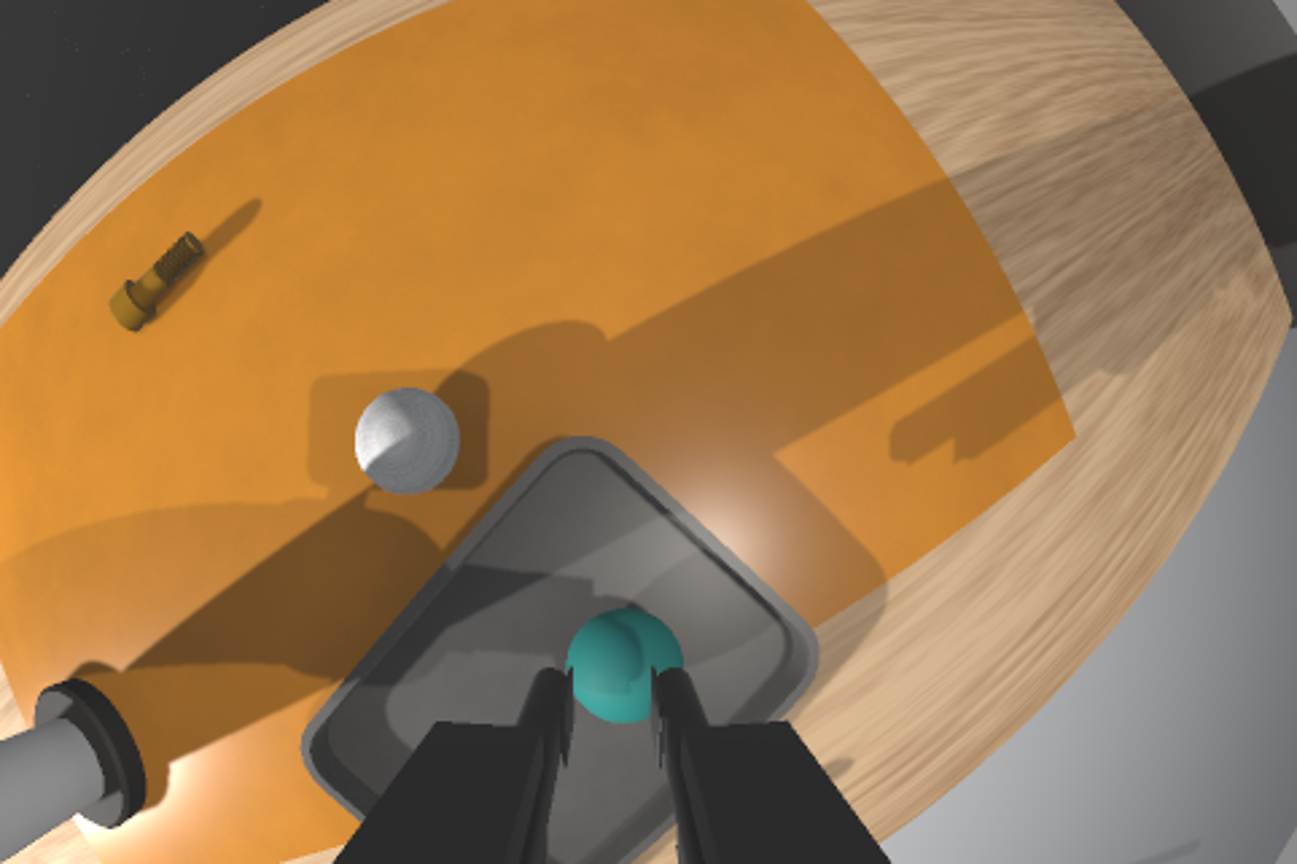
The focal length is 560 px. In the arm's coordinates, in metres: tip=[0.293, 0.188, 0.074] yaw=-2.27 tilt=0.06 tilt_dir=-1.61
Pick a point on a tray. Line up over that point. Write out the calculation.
Tray: pixel (531, 623)
Going straight down, the gripper lands at: (607, 661)
Error right in the picture ~ -0.029 m
Error up in the picture ~ 0.004 m
Picture right, in the arm's axes = (cos(yaw), sin(yaw)) = (cos(-2.27), sin(-2.27)) = (-0.644, -0.765)
Picture up, in the arm's axes = (-sin(yaw), cos(yaw)) = (0.765, -0.644)
Move = error right * picture right + error up * picture up = -0.029 * (-0.644, -0.765) + 0.004 * (0.765, -0.644) = (0.022, 0.020) m
Target = tip + move = (0.293, 0.188) + (0.022, 0.020) = (0.315, 0.208) m
Length of the move = sqrt(0.022**2 + 0.020**2) = 0.030 m
Lined up before the move (within 0.02 m)? 0.030 >= 0.02, so no
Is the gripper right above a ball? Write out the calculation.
Ball: pixel (620, 663)
Going straight down, the gripper lands at: (607, 661)
Error right in the picture ~ 0.004 m
Error up in the picture ~ 0.000 m
Picture right, in the arm's axes = (cos(yaw), sin(yaw)) = (cos(-2.27), sin(-2.27)) = (-0.644, -0.765)
Picture up, in the arm's axes = (-sin(yaw), cos(yaw)) = (0.765, -0.644)
Move = error right * picture right + error up * picture up = 0.004 * (-0.644, -0.765) + 0.000 * (0.765, -0.644) = (-0.003, -0.003) m
Target = tip + move = (0.293, 0.188) + (-0.003, -0.003) = (0.290, 0.185) m
Length of the move = sqrt((-0.003)**2 + (-0.003)**2) = 0.004 m
Lined up (within 0.02 m)? 0.004 < 0.02, so yes
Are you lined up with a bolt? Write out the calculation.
Bolt: pixel (141, 294)
Going straight down, the gripper lands at: (607, 661)
Error right in the picture ~ -0.230 m
Error up in the picture ~ 0.153 m
Picture right, in the arm's axes = (cos(yaw), sin(yaw)) = (cos(-2.27), sin(-2.27)) = (-0.644, -0.765)
Picture up, in the arm's axes = (-sin(yaw), cos(yaw)) = (0.765, -0.644)
Move = error right * picture right + error up * picture up = -0.230 * (-0.644, -0.765) + 0.153 * (0.765, -0.644) = (0.265, 0.077) m
Target = tip + move = (0.293, 0.188) + (0.265, 0.077) = (0.558, 0.265) m
Length of the move = sqrt(0.265**2 + 0.077**2) = 0.276 m
Lined up (within 0.02 m)? 0.276 >= 0.02, so no
